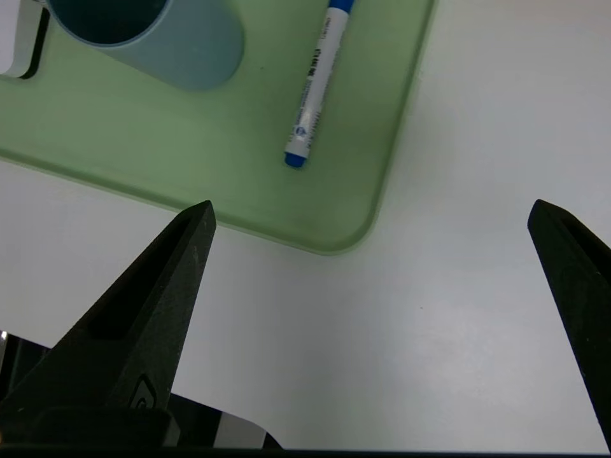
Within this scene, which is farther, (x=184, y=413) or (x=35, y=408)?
(x=184, y=413)

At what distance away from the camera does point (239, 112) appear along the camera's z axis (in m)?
0.307

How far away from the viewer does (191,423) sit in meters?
0.442

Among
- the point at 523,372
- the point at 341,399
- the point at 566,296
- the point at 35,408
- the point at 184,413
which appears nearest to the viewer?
the point at 35,408

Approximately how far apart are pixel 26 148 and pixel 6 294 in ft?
0.404

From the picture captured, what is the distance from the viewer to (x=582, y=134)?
0.260m

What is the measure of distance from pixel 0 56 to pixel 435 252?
1.131 ft

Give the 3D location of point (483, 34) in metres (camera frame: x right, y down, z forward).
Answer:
(0.120, -0.131, 0.270)

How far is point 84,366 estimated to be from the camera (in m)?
0.069

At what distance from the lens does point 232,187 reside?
1.021 ft

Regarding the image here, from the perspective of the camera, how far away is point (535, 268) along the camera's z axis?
0.270 metres

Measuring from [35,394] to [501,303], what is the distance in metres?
0.276

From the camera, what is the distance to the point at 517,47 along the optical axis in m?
0.266

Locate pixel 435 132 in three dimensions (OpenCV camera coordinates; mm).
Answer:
(90, -67, 280)

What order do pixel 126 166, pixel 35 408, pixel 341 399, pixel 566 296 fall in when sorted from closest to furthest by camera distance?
pixel 35 408, pixel 566 296, pixel 341 399, pixel 126 166

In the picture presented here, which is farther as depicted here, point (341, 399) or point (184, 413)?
point (184, 413)

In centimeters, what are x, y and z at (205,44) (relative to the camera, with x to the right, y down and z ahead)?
(-5.8, -10.9, 24.7)

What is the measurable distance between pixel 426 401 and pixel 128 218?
26.4 cm

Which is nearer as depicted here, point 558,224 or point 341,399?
point 558,224

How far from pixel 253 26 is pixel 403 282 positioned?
0.213 meters

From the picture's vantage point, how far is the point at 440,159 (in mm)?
280

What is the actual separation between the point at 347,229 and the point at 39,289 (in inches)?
10.24

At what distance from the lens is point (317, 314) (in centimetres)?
30.4
